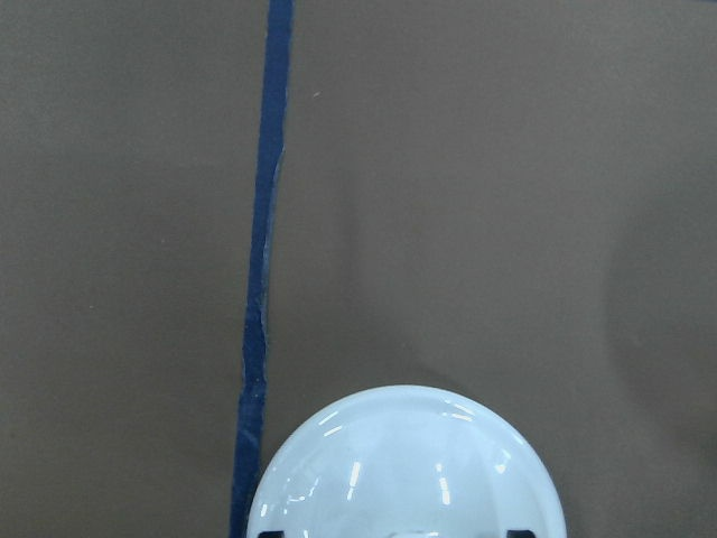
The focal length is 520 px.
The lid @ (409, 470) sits one hundred seventy-five millimetres from the camera.
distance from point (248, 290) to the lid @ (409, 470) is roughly eighty-five millimetres
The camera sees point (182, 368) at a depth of one hundred ninety-one millimetres.
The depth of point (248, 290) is one hundred ninety-two millimetres.
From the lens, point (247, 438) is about one hundred ninety millimetres away.
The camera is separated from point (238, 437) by one hundred ninety millimetres.
